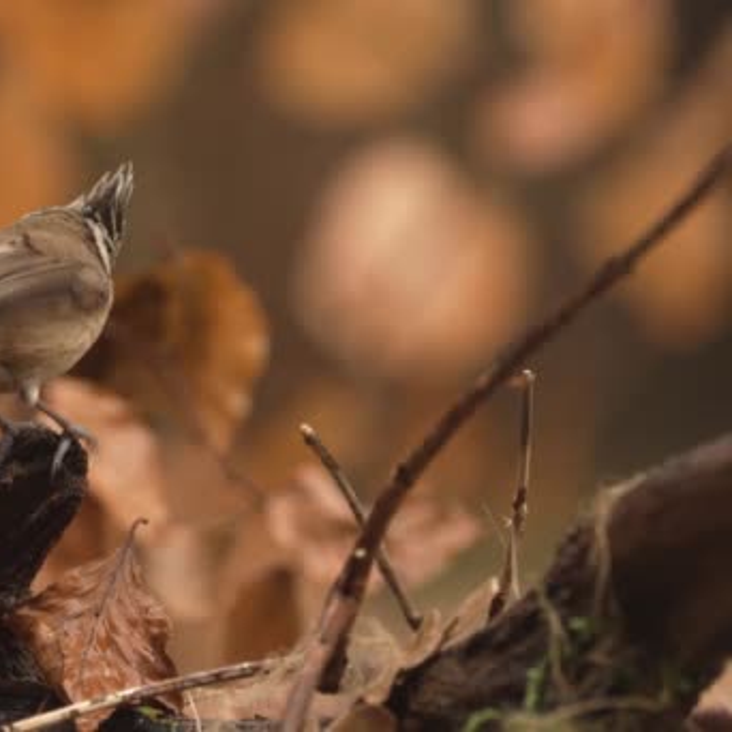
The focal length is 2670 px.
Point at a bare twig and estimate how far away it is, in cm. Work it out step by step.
Pixel: (516, 506)
Edges: (499, 613), (531, 371)
Apparent span = sqrt((531 - 499)^2 + (613 - 371)^2) = 244 px
Actual span: about 6.6 cm
Depth = focal length * actual span / apparent span = 2670 * 6.6 / 244 = 72.2 cm
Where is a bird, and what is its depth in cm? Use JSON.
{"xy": [28, 300], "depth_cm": 79.1}
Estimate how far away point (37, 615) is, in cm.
73.8
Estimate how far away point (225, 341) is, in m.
0.940
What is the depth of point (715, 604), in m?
0.638
